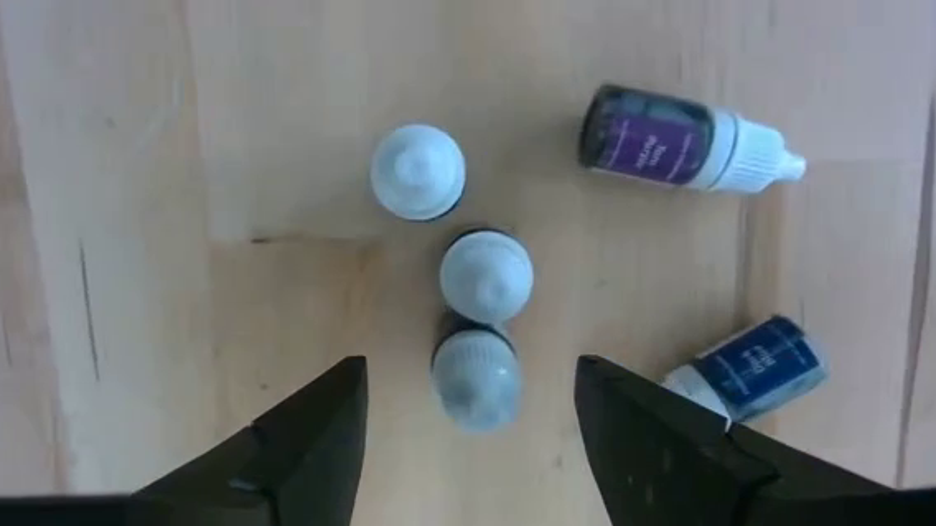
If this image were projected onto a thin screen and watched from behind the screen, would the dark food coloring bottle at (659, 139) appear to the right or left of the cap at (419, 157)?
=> Left.
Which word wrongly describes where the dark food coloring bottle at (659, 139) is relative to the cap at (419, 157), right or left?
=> Left.
